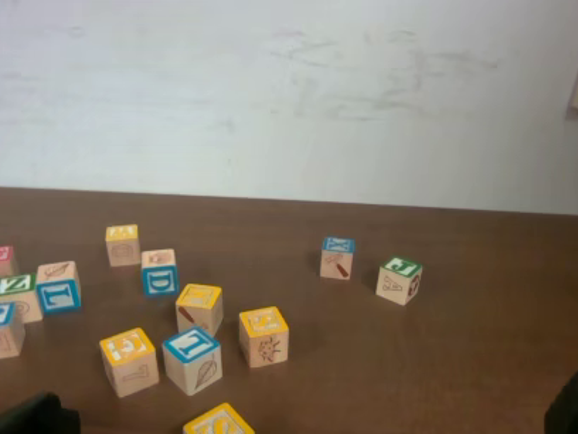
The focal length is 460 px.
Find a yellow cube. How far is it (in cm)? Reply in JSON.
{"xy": [200, 302], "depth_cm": 37.0}
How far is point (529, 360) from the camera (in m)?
0.37
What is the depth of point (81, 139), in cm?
60.4
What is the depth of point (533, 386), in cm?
34.5
